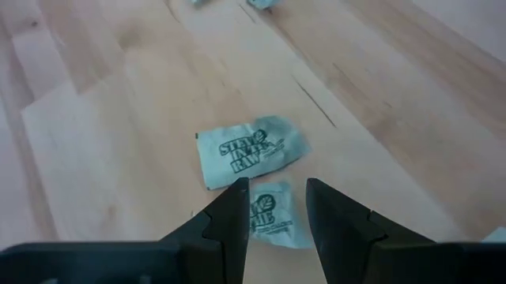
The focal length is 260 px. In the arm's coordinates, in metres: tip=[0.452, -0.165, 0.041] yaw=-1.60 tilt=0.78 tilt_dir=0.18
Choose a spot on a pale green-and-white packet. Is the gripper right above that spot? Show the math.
Pale green-and-white packet: pixel (247, 150)
Spot straight below the gripper: (281, 194)
Error right in the image ~ -0.018 m
Error up in the image ~ 0.024 m
Image right, in the arm's axes = (cos(yaw), sin(yaw)) = (cos(-1.60), sin(-1.60)) = (-0.029, -1.000)
Image up, in the arm's axes = (-sin(yaw), cos(yaw)) = (1.000, -0.029)
Move = error right * image right + error up * image up = -0.018 * (-0.029, -1.000) + 0.024 * (1.000, -0.029) = (0.025, 0.017) m
New position = tip + move = (0.452, -0.165) + (0.025, 0.017) = (0.477, -0.148) m
Distance to move = sqrt(0.025**2 + 0.017**2) = 0.030 m
Lined up (within 0.02 m)? 0.030 >= 0.02, so no
